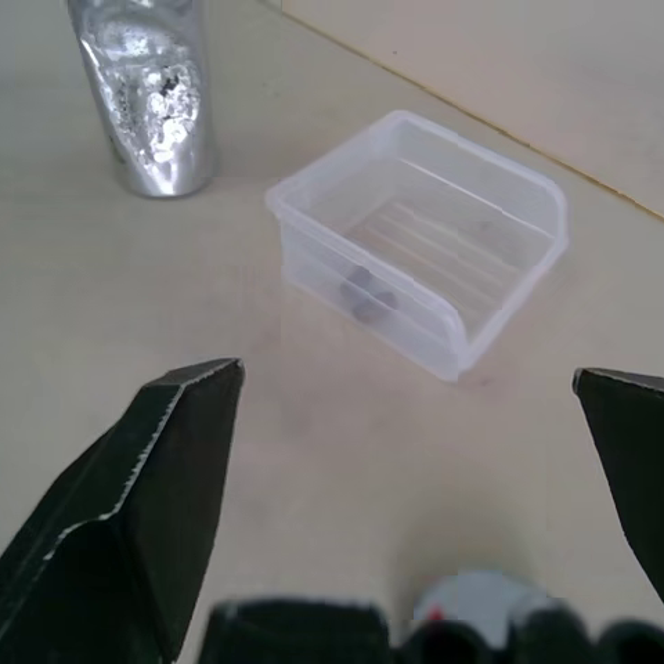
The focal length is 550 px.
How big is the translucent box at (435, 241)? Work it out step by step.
Actual size ≈ 11.5 cm
Edge pixels: (314, 163), (526, 299)
Size in pixels = √((526 - 314)² + (299 - 163)²) = 252 px
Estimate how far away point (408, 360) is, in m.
0.245
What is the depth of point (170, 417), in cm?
6.9
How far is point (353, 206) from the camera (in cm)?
27.6
